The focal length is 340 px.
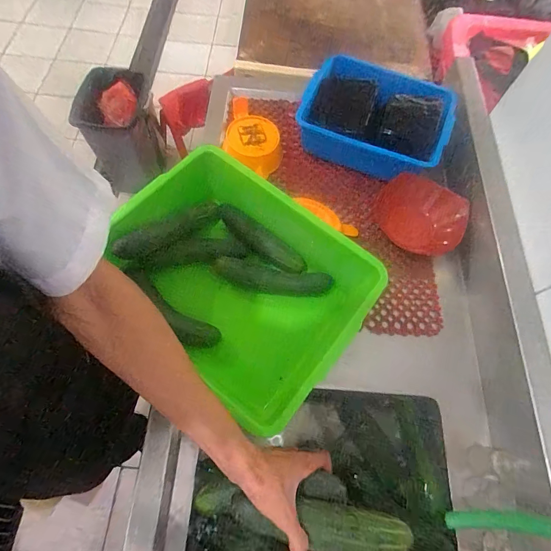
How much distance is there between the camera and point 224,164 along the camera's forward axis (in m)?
0.588

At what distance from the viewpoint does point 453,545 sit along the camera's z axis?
49.3 centimetres

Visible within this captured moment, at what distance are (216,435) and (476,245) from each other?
56.5 centimetres

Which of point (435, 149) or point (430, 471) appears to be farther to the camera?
point (435, 149)

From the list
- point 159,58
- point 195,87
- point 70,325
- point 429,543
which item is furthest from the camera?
point 159,58

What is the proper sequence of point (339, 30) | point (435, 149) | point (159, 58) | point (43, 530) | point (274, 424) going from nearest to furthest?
point (274, 424) → point (435, 149) → point (339, 30) → point (43, 530) → point (159, 58)

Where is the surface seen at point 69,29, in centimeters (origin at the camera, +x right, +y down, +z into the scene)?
(-122.4, -146.7, 202.4)

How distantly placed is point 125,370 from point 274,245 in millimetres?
355

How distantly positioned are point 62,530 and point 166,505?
96.8 centimetres

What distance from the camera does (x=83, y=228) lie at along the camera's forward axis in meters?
0.299

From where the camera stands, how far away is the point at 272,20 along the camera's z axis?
0.919 metres

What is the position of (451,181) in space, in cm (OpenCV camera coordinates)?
(37.7, -20.1, 73.2)

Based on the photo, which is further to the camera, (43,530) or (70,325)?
(43,530)

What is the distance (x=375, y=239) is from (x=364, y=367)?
264 mm

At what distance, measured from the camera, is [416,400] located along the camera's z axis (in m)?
0.580

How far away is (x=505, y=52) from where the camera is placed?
94.3 cm

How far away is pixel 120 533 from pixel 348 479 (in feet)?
3.466

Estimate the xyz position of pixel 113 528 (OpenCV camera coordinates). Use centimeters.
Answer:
(-55.8, 86.9, 115.1)

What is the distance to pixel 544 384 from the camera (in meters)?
0.530

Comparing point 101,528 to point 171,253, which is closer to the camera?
point 171,253

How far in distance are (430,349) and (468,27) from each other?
1027 millimetres

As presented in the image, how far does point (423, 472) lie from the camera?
21.48 inches

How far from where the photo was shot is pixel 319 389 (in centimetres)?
58.2
